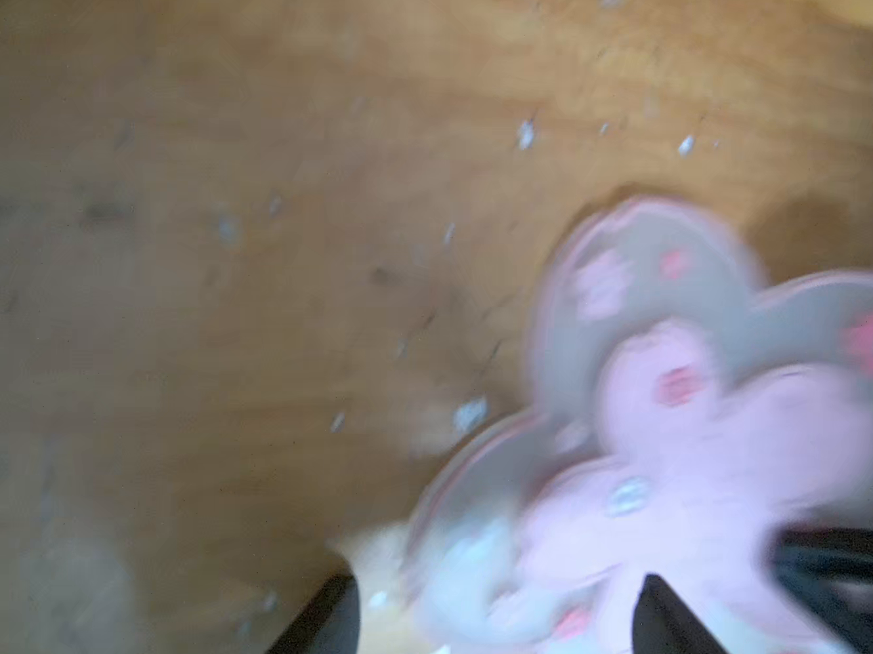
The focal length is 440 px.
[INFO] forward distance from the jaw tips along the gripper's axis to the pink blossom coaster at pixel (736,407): 46 mm
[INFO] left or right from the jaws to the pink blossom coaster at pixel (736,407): Right
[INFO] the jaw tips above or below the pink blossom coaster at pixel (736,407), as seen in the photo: Below
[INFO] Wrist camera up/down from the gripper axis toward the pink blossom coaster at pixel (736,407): Up
